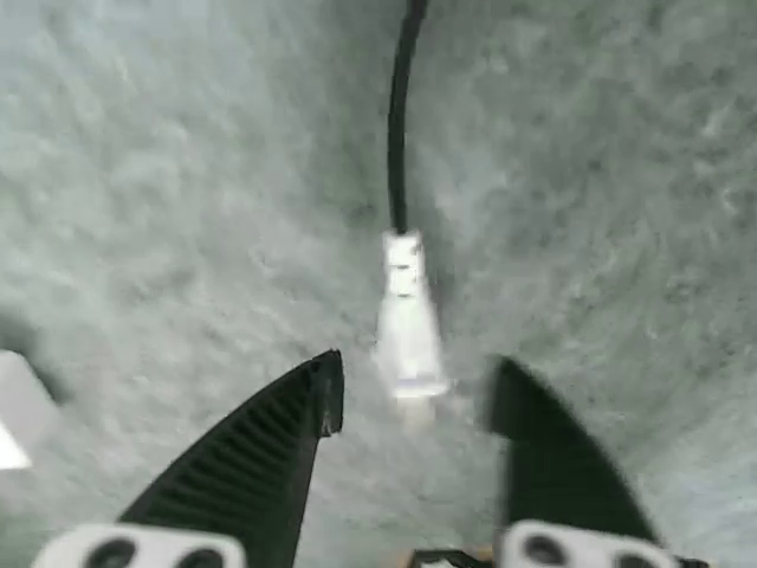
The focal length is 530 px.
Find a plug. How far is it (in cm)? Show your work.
Pixel: (408, 343)
Endpoints: (378, 321), (434, 311)
Size in pixels = sqrt((434 - 378)^2 + (321 - 311)^2) = 57 px
Actual size: about 1.7 cm
Depth = focal length * actual size / size in pixels = 530 * 1.7 / 57 = 15.8 cm
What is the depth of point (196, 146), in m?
0.130
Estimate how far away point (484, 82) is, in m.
0.125
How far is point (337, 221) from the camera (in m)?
0.141
